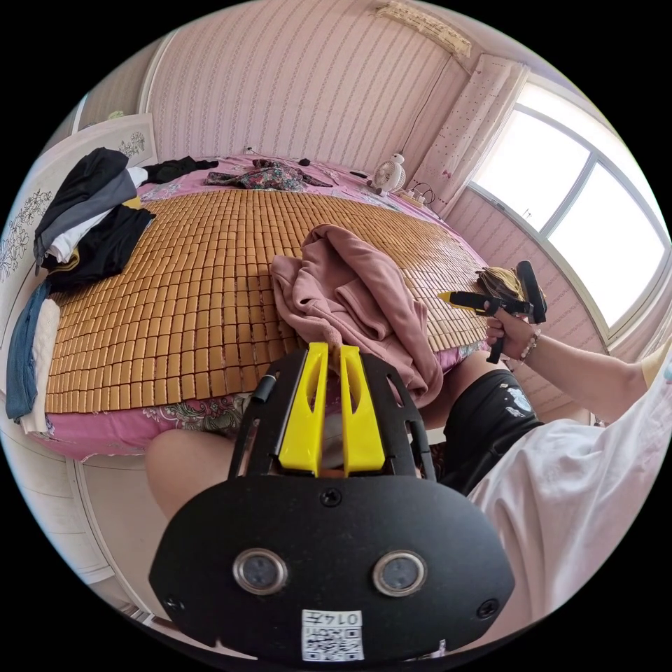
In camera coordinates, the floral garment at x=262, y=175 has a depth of 67 centimetres.
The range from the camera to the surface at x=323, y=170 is 120 centimetres.
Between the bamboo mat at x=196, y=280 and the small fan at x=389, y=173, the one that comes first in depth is the bamboo mat.
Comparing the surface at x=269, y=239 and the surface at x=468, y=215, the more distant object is the surface at x=468, y=215.
